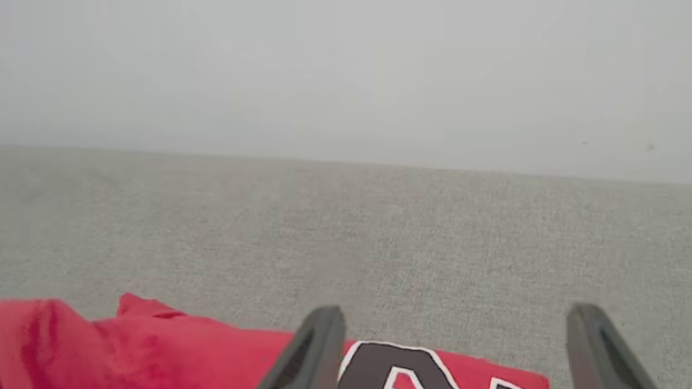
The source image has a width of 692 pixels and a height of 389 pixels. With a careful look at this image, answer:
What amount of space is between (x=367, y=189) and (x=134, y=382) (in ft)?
0.732

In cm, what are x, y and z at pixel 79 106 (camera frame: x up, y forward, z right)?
(10.3, 71.2, -31.1)

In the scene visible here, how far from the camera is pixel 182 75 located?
0.647 m

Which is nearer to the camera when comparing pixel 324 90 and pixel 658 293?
pixel 658 293

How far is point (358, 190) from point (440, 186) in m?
0.059

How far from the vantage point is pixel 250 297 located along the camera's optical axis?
30.6cm

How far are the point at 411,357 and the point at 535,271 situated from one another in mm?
114

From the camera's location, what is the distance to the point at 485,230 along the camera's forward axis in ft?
1.098

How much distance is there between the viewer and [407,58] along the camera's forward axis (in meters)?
0.558

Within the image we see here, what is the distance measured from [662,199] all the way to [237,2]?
442mm

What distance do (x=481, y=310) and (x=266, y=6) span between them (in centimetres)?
41.4

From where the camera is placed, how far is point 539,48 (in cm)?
51.3

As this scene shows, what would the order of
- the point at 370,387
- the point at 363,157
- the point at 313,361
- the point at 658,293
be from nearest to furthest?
the point at 313,361, the point at 370,387, the point at 658,293, the point at 363,157

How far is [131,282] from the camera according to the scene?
335 millimetres

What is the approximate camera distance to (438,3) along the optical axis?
0.519m

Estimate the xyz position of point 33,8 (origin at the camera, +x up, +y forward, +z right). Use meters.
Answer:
(0.198, 0.652, -0.329)

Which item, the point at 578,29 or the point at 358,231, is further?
the point at 578,29

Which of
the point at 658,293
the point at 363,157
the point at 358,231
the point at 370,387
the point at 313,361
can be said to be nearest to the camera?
the point at 313,361

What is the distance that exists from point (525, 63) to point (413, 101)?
0.404 ft

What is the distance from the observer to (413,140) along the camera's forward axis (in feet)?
1.989

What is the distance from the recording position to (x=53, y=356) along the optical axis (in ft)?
0.719

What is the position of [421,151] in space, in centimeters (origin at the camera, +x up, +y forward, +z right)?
(4.8, 61.1, 8.5)
